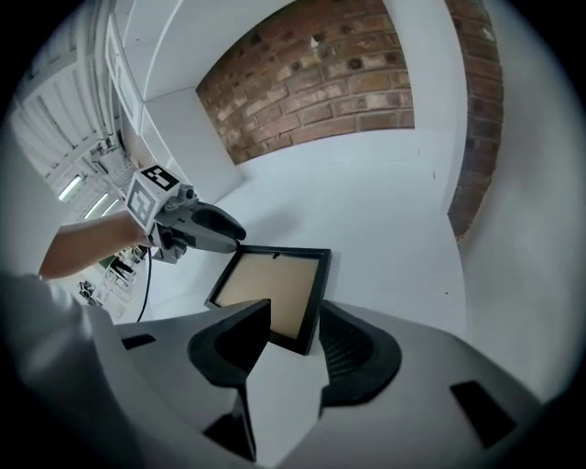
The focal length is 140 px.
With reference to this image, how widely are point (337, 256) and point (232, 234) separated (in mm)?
187

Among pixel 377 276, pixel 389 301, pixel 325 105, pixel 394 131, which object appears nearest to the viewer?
pixel 389 301

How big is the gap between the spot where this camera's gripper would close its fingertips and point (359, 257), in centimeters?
10.7

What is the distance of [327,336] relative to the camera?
0.259 feet

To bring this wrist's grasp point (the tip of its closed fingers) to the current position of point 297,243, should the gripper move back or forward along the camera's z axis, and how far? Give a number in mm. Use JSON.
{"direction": "forward", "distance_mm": 114}

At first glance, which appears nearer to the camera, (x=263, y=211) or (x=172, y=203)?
(x=172, y=203)

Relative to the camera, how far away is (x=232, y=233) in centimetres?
24.4

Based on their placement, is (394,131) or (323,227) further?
(394,131)

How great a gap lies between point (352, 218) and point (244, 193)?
15.99 inches

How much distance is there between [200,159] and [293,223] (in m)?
0.504

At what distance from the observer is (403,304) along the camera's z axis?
10.5cm

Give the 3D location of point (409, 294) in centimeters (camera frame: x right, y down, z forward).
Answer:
(11.6, 6.1, 10.8)

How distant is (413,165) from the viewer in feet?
0.808

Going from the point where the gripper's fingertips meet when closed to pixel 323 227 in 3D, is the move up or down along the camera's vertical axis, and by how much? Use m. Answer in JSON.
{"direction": "up", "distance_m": 0.063}

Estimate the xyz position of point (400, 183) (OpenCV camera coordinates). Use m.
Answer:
(0.209, -0.098, 0.225)

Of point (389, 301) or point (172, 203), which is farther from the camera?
point (172, 203)

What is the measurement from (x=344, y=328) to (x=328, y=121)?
529mm

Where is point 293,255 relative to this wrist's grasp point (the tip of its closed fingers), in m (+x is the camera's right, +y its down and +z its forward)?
(0.006, -0.021, 0.095)

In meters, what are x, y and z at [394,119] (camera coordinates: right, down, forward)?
(0.288, -0.328, 0.278)

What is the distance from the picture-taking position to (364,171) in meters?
0.300

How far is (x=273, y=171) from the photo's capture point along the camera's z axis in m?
0.526

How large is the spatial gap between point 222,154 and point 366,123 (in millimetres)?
573

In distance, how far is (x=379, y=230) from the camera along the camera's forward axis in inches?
7.00

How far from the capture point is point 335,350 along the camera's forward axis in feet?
0.227

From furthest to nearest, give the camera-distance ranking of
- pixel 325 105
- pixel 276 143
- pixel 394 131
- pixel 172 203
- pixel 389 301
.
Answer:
pixel 276 143, pixel 325 105, pixel 394 131, pixel 172 203, pixel 389 301

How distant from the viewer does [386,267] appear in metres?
0.139

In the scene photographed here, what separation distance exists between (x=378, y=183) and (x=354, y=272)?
206mm
